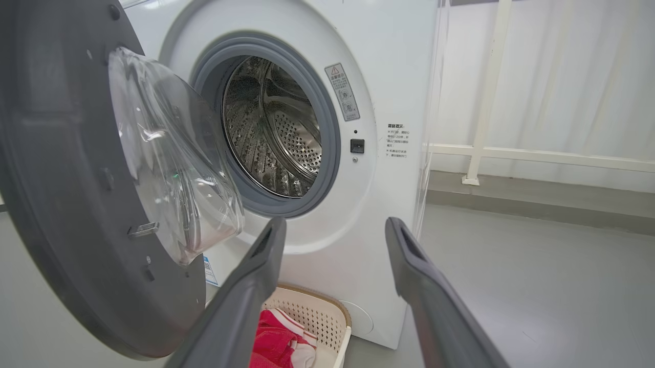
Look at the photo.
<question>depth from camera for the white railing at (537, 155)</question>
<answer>It's roughly 0.978 m from the lens.</answer>
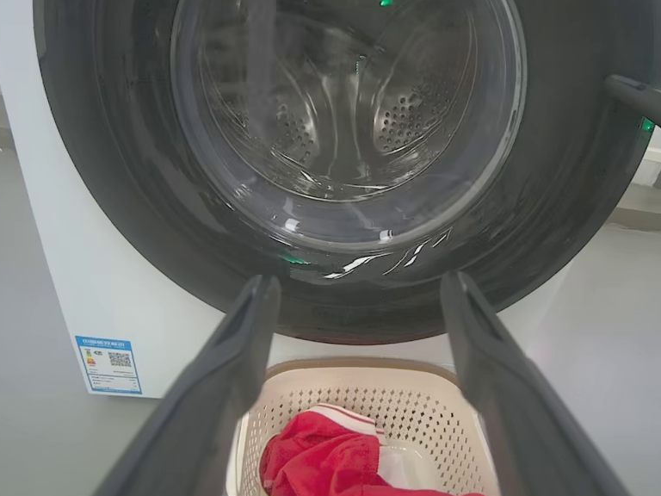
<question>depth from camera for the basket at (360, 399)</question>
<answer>It's roughly 0.567 m from the lens.</answer>
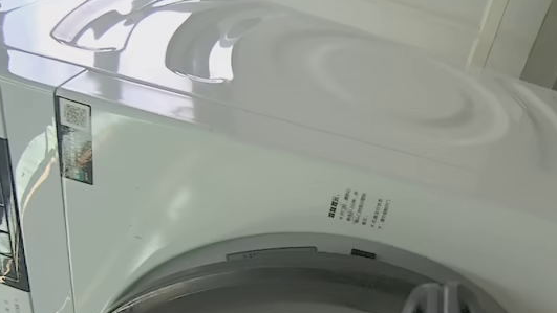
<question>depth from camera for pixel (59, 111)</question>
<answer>It's roughly 0.428 m from the lens.</answer>
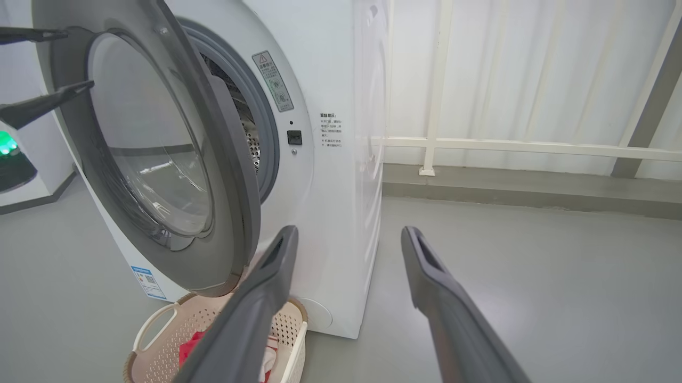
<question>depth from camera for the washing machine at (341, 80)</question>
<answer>It's roughly 0.324 m from the lens.</answer>
